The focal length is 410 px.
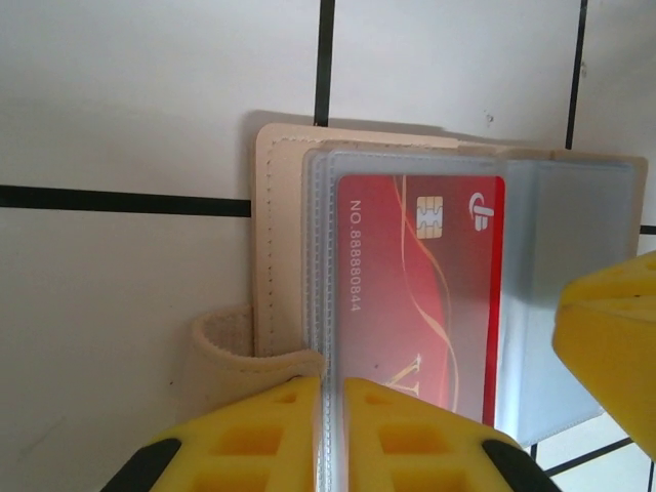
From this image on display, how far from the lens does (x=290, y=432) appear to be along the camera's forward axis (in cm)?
6.7

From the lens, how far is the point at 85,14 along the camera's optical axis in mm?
74

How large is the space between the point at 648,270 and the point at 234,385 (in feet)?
0.379

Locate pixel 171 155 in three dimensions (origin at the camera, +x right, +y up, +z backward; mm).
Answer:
(-32, 19, -84)

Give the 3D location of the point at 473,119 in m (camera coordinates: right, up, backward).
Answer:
(0.044, 0.039, -0.122)

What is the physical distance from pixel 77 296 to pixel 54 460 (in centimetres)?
3.3

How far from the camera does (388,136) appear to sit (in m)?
0.108

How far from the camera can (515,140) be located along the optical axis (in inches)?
5.16

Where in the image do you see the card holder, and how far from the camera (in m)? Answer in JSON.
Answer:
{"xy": [282, 236], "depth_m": 0.096}

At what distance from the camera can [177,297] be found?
0.288 feet

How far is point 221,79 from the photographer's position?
0.087 metres

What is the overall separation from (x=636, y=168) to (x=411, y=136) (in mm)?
114

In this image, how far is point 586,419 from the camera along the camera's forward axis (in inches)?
6.29

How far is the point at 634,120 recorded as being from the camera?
16.3 centimetres

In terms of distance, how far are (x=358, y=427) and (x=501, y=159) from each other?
0.094 meters

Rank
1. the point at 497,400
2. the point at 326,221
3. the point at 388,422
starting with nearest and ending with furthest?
the point at 388,422
the point at 326,221
the point at 497,400

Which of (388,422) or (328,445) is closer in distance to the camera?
(388,422)

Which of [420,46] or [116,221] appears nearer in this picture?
[116,221]
